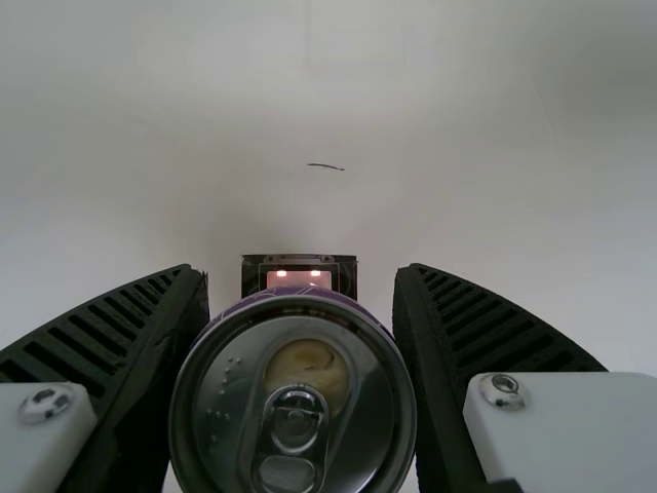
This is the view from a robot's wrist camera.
Q: Which is the more distant of point 414,100 and the purple can at 293,401?
A: point 414,100
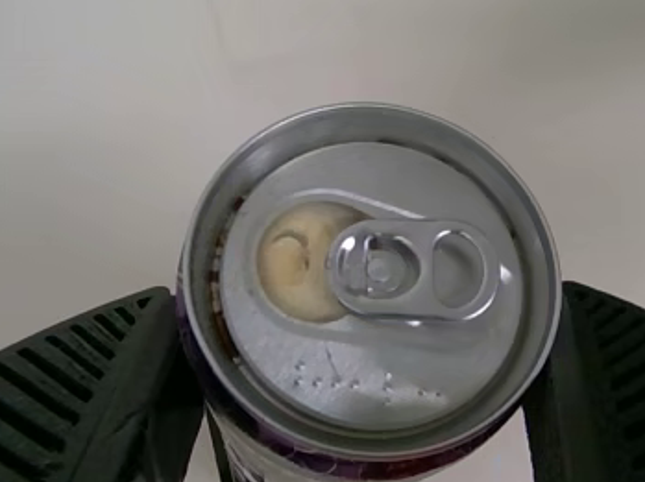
Q: Which is the more distant of point 152,248 and the can at 368,296?
A: point 152,248
